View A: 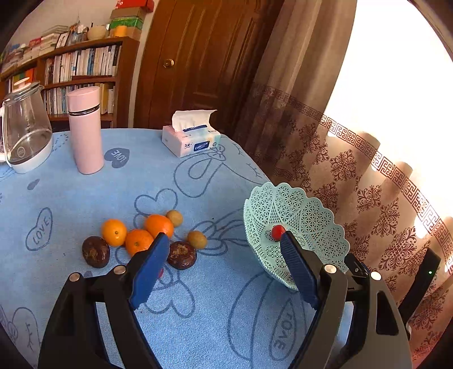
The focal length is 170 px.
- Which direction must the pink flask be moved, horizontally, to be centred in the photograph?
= right
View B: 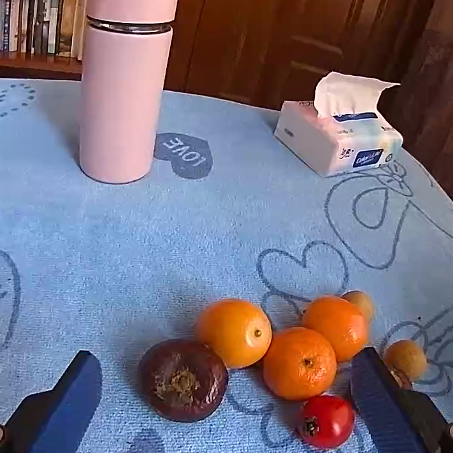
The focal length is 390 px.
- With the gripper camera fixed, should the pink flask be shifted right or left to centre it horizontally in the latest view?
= right
